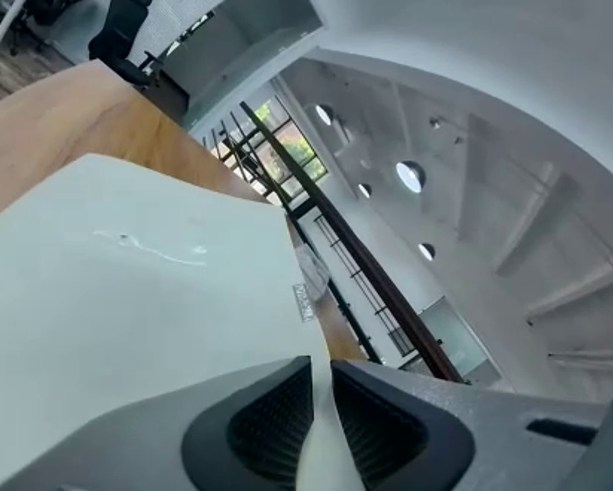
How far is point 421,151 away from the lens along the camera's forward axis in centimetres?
426.2

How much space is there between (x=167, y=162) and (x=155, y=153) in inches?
1.34

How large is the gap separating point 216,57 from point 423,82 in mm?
4771

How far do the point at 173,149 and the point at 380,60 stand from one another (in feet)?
6.436

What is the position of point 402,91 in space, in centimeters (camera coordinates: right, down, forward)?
(167.7, -278.6, 336.4)

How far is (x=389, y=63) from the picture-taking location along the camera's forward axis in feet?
4.901

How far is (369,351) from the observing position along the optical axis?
828 millimetres

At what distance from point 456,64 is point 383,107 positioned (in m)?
3.572

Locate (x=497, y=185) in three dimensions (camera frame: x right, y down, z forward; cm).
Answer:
(319.7, -104.5, 297.8)

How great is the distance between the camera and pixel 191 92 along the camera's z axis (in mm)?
4233

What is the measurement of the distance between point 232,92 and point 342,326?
2.790m

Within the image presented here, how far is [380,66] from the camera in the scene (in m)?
1.616

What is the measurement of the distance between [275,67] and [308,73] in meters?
3.114

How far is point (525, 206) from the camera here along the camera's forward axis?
2642 millimetres

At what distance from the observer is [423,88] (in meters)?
1.383

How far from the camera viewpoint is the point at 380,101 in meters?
4.172

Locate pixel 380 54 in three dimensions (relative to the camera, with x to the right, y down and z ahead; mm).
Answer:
(631, -1726, 1596)

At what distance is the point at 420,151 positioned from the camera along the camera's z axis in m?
4.307
